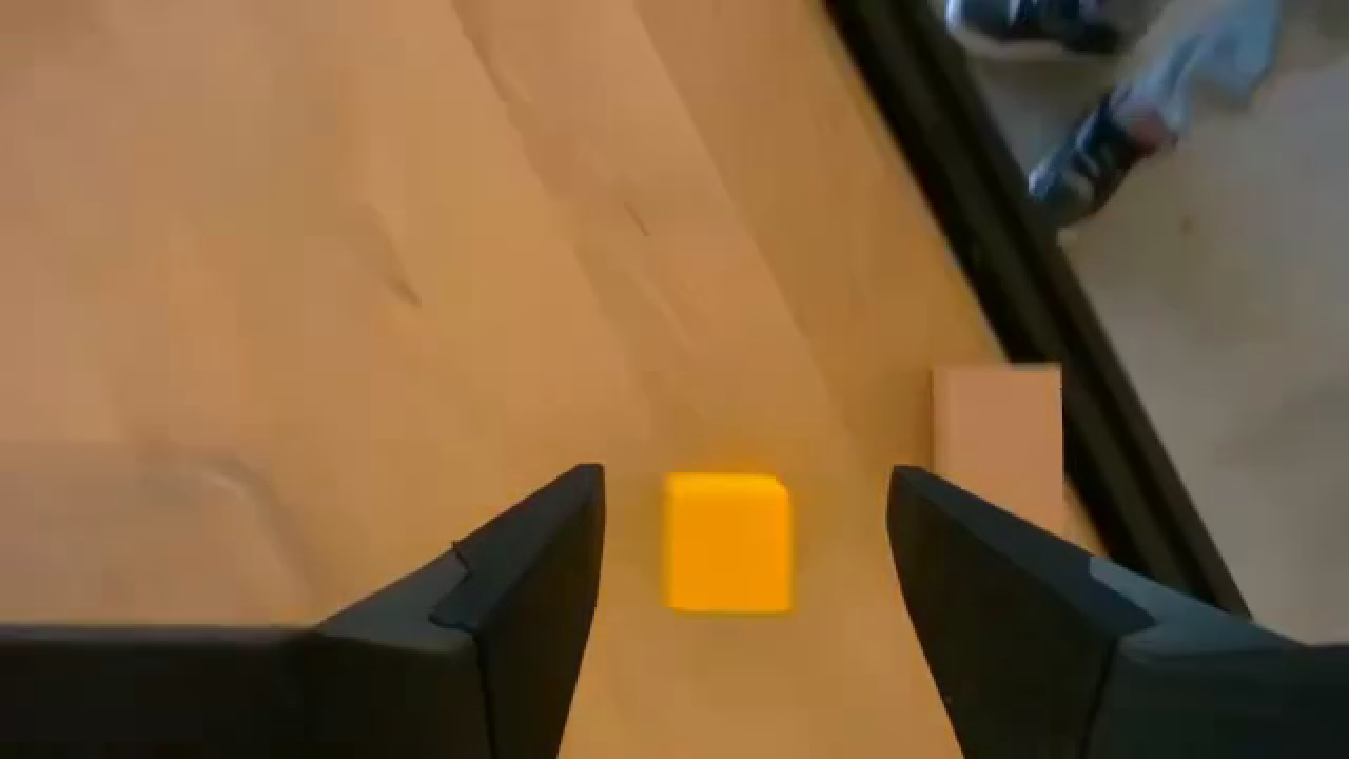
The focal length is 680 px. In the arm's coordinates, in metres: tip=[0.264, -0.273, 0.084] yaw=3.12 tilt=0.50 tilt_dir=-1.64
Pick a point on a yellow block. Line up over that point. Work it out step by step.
Yellow block: at (732, 540)
Spot straight below the gripper: (713, 499)
Gap right in the picture ≈ 0.005 m
Gap up in the picture ≈ -0.011 m
Picture right, in the arm's axes = (cos(yaw), sin(yaw)) = (cos(3.12), sin(3.12)) = (-1.000, 0.022)
Picture up, in the arm's axes = (-sin(yaw), cos(yaw)) = (-0.022, -1.000)
Move = gap right * picture right + gap up * picture up = 0.005 * (-1.000, 0.022) + (-0.011) * (-0.022, -1.000) = (-0.005, 0.011) m
Goal = tip + move = (0.264, -0.273) + (-0.005, 0.011) = (0.259, -0.262) m
Length of the move = sqrt((-0.005)^2 + 0.011^2) = 0.012 m
Lined up already (within 0.02 m)? 0.012 < 0.02, so yes
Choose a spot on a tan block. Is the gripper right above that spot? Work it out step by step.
Tan block: at (1000, 433)
Spot straight below the gripper: (713, 499)
Gap right in the picture ≈ 0.085 m
Gap up in the picture ≈ 0.019 m
Picture right, in the arm's axes = (cos(yaw), sin(yaw)) = (cos(3.12), sin(3.12)) = (-1.000, 0.022)
Picture up, in the arm's axes = (-sin(yaw), cos(yaw)) = (-0.022, -1.000)
Move = gap right * picture right + gap up * picture up = 0.085 * (-1.000, 0.022) + 0.019 * (-0.022, -1.000) = (-0.085, -0.017) m
Goal = tip + move = (0.264, -0.273) + (-0.085, -0.017) = (0.179, -0.290) m
Length of the move = sqrt((-0.085)^2 + (-0.017)^2) = 0.087 m
Lined up (within 0.02 m)? 0.087 >= 0.02, so no
